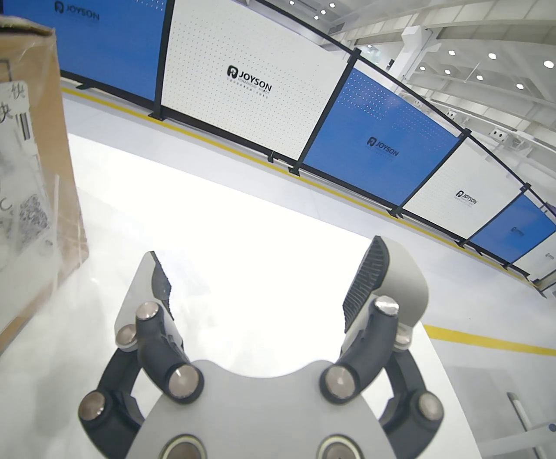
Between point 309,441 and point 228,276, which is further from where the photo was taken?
point 228,276

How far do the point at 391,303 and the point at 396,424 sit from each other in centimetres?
3.6

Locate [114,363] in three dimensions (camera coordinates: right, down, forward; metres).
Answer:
(-0.058, 0.048, 0.077)

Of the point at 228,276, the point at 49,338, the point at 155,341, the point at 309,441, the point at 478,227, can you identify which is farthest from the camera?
the point at 478,227

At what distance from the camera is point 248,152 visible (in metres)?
2.092

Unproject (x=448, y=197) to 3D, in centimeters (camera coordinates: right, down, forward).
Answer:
(222.5, -46.7, 250.8)

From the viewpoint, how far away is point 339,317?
0.250 m

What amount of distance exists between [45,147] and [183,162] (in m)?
1.620

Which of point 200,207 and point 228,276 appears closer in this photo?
point 228,276

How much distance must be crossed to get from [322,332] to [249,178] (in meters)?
1.638

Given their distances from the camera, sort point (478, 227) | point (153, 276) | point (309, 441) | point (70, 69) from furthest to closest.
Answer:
point (478, 227) > point (70, 69) > point (153, 276) > point (309, 441)

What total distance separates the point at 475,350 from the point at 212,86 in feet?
9.495

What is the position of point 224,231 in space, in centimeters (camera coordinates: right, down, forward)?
(-6.0, -0.1, 26.8)

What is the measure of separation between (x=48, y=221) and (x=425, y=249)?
271.2 cm

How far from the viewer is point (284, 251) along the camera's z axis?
0.947ft

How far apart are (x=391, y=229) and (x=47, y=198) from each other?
2.464 m

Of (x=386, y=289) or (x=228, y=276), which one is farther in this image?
(x=228, y=276)

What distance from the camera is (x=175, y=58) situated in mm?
1634

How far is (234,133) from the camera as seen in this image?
2.039 metres

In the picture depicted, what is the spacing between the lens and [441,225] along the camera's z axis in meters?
2.779

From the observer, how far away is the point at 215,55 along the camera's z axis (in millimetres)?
1630

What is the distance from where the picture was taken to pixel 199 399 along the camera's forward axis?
0.175 ft

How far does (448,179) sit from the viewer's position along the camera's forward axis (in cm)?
236.1
